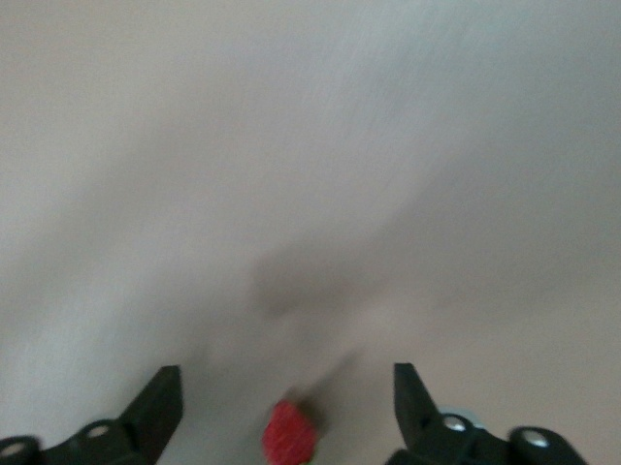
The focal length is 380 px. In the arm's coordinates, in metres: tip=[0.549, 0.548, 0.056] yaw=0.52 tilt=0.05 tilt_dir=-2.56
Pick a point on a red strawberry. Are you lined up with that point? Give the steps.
Red strawberry: at (289, 436)
Going straight down, the gripper lands at: (297, 328)
Offset right in the picture ≈ -0.004 m
Offset up in the picture ≈ -0.059 m
Picture right, in the arm's axes = (cos(yaw), sin(yaw)) = (cos(0.52), sin(0.52)) = (0.868, 0.497)
Picture up, in the arm's axes = (-sin(yaw), cos(yaw)) = (-0.497, 0.868)
Move = offset right · picture right + offset up · picture up = -0.004 · (0.868, 0.497) + (-0.059) · (-0.497, 0.868) = (0.026, -0.053) m
Goal = tip + move = (0.549, 0.548) + (0.026, -0.053) = (0.575, 0.495) m
Distance to move = √(0.026² + (-0.053)²) = 0.059 m
Lined up (within 0.02 m)? 0.059 ≥ 0.02, so no
